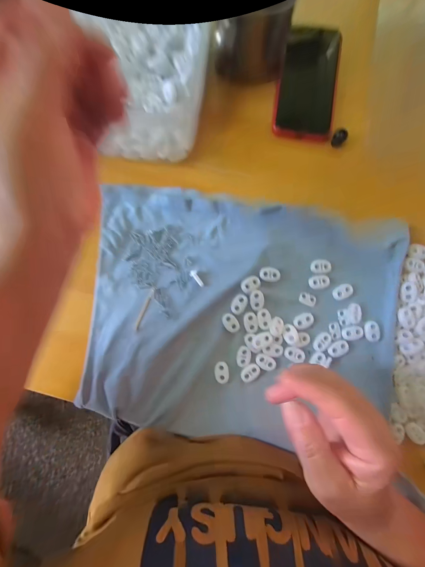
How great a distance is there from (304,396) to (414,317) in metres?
0.187

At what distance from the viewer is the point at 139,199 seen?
278 mm

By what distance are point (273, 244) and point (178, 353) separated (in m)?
0.161

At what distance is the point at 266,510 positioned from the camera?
0.598 ft

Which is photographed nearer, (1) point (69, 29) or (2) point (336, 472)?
(1) point (69, 29)

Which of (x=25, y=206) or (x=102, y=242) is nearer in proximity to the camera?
(x=25, y=206)

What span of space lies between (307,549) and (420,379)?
0.632 feet

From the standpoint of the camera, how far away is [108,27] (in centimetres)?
24.3

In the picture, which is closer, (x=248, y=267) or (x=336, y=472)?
(x=336, y=472)

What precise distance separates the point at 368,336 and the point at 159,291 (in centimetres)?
23.4

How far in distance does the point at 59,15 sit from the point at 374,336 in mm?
346

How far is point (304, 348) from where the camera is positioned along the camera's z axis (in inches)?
10.31

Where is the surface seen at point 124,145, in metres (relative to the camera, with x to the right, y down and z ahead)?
(-0.098, -0.153, 0.267)

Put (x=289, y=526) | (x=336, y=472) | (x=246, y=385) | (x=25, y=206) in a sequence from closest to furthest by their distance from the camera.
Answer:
(x=25, y=206) < (x=336, y=472) < (x=289, y=526) < (x=246, y=385)

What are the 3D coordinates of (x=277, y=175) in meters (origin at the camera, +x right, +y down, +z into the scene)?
(0.077, -0.127, 0.283)

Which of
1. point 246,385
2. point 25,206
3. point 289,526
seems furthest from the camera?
point 246,385

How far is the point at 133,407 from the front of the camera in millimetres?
261

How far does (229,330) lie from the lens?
10.40 inches

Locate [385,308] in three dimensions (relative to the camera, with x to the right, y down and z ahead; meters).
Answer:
(0.189, 0.028, 0.264)

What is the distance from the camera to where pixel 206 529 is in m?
0.170

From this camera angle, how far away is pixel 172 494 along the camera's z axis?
0.215 metres

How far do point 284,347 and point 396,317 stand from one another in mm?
125

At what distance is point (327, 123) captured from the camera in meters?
0.281
